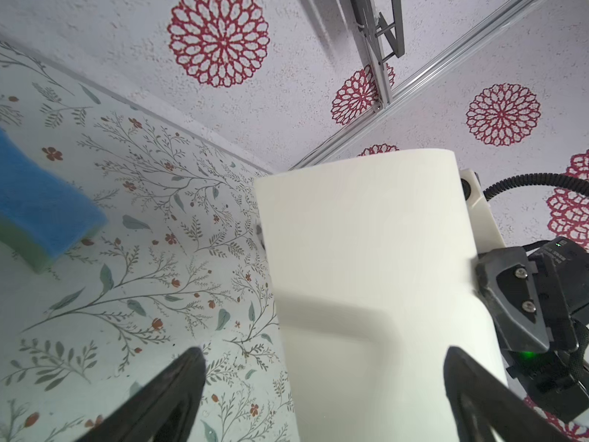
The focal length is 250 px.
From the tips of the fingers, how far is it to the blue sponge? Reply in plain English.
From the end effector fingertips to the blue sponge it is 26.8 cm.
